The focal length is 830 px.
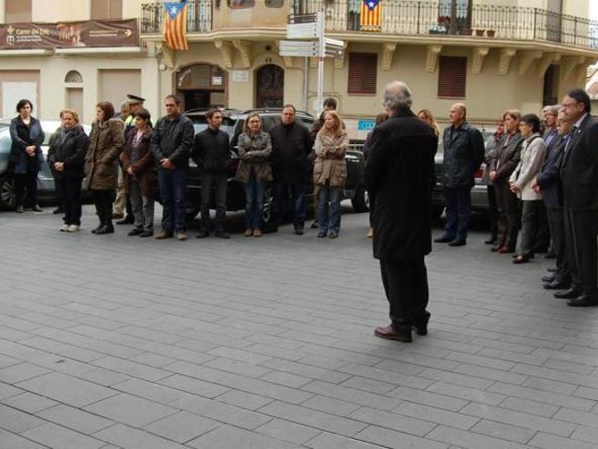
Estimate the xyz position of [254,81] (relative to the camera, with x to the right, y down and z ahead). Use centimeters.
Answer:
(-157, -502, 2914)

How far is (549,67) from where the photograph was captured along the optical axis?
30813 millimetres

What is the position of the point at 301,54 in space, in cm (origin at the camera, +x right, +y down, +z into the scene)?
(4, -315, 1542)

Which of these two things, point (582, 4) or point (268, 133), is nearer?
point (268, 133)

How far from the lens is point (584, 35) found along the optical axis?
30.6m

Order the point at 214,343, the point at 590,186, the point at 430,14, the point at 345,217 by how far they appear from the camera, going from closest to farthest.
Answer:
the point at 214,343 → the point at 590,186 → the point at 345,217 → the point at 430,14

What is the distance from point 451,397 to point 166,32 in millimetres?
25157

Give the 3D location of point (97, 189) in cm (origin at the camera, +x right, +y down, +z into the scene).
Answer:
(-290, -51, 1193)

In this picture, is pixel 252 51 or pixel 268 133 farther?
pixel 252 51

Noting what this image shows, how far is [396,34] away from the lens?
91.6ft

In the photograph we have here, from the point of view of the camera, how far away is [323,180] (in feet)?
39.5

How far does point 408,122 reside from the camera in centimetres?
634

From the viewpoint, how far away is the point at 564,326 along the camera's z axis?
7.09 meters

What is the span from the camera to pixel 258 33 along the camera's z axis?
27.5 m

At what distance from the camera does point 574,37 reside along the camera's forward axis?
30.3 meters

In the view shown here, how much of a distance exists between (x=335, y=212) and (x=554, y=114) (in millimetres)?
3496

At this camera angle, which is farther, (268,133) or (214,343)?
(268,133)

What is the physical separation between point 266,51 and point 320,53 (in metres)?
13.9

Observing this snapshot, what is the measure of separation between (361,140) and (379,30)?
3.73 m

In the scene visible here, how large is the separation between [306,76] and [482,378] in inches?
465

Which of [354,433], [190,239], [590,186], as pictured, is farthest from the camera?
[190,239]

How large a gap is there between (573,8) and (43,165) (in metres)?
22.3

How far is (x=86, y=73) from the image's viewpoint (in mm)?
31687
